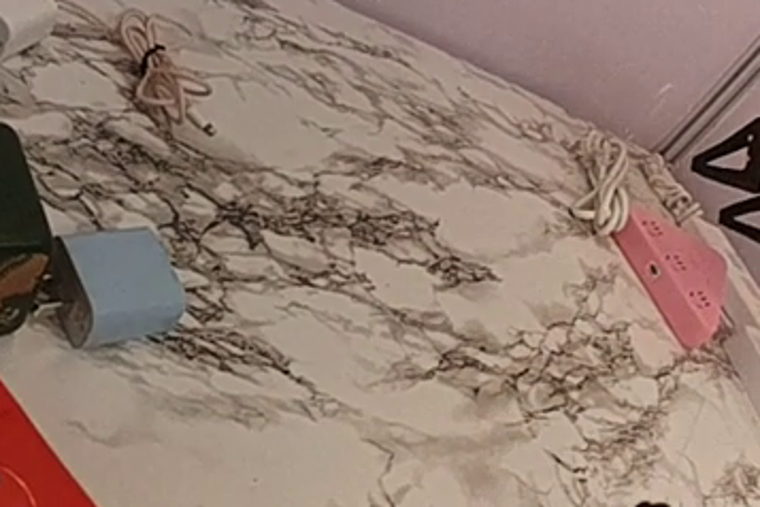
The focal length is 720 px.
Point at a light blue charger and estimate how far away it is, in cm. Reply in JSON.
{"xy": [118, 284], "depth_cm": 25.9}
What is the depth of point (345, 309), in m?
0.363
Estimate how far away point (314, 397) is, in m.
0.309
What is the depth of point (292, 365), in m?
0.315
